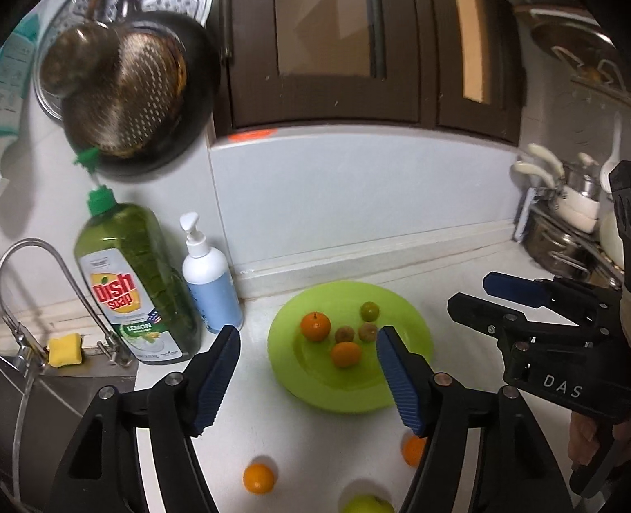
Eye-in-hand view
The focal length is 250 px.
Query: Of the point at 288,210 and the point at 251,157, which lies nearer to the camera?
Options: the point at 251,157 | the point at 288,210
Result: the point at 251,157
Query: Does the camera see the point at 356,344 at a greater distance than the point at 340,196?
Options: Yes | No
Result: No
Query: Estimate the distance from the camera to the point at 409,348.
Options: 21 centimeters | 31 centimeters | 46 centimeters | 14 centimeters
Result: 31 centimeters
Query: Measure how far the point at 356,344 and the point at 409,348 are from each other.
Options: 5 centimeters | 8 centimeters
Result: 8 centimeters
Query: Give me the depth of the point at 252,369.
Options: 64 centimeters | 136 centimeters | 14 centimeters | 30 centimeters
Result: 30 centimeters
